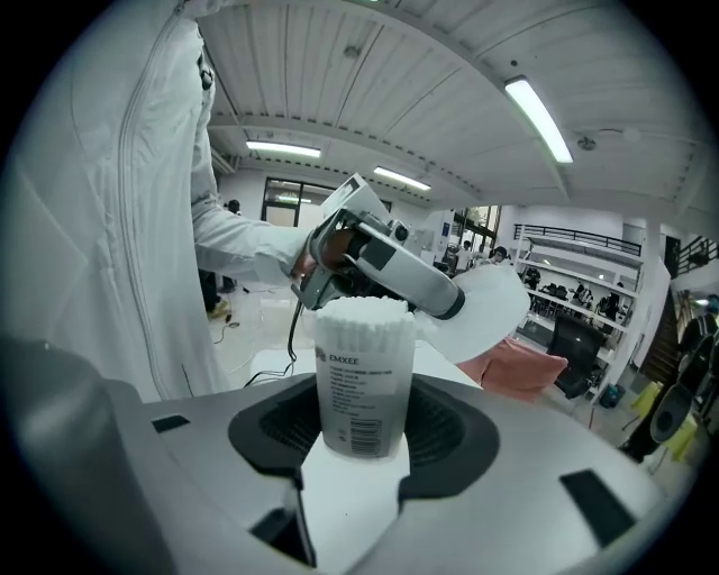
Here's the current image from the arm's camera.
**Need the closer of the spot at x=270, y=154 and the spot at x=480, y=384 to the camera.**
spot at x=480, y=384

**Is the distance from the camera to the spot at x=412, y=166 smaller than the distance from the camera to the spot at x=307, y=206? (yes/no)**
Yes.

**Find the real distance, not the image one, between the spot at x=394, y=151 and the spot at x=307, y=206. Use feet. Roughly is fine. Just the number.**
9

